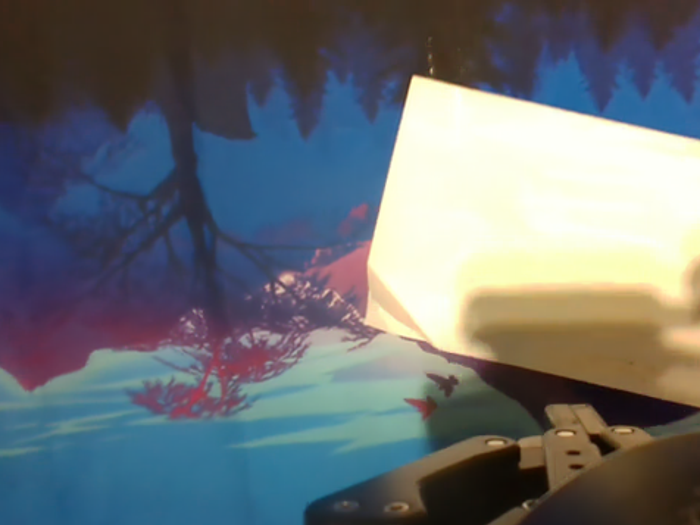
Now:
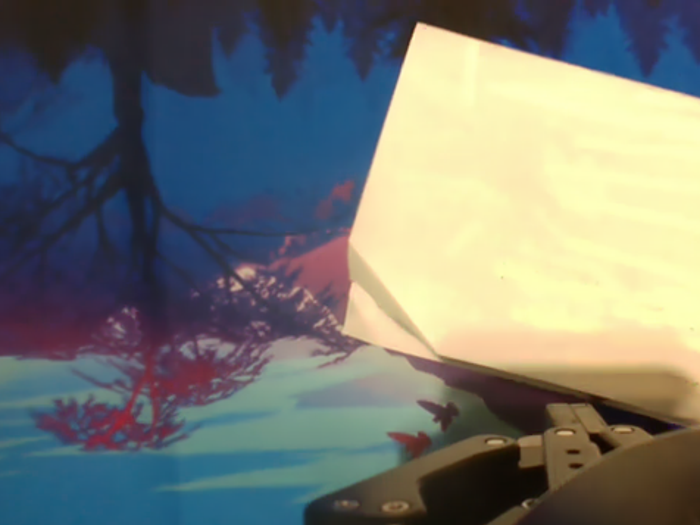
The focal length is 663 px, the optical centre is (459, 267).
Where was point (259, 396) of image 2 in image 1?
[302, 374]
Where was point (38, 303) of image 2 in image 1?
[125, 308]
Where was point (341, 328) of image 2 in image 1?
[363, 320]
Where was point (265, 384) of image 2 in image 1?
[307, 364]
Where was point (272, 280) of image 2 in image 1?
[308, 284]
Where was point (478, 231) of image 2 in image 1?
[467, 250]
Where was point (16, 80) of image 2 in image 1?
[91, 130]
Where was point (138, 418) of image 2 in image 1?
[210, 393]
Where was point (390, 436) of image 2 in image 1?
[406, 401]
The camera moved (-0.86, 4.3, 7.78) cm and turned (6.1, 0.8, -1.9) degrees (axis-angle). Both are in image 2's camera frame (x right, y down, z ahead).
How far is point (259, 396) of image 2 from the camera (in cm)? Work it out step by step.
In image 1: (302, 374)
Lens distortion: small
With the camera's turn undone = (302, 374) rotated by (-6.1, -0.8, 1.9) degrees = (284, 443)
Disparity in y = 443 - 396 = 47 px
Pixels from centre = 443 - 267 = 176 px
Depth = (focal length * move down - pixels from centre * move ahead) / disparity = (663 * 4.3 - 176 * 7.78) / 47 = (2850.9 - 1369.28) / 47 = 1481.62 / 47 = 31.5 cm
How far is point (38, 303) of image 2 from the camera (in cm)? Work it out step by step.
In image 1: (125, 308)
Lens distortion: small
With the camera's turn undone = (125, 308) rotated by (-6.1, -0.8, 1.9) degrees = (107, 369)
Disparity in x = 107 - 38 = 69 px
Pixels from centre = 107 - 459 = -352 px
Depth = (focal length * move right - pixels from centre * move ahead) / disparity = (663 * (-0.86) - (-352) * 7.78) / 69 = (-570.18 - (-2738.56)) / 69 = 2168.38 / 69 = 31.4 cm
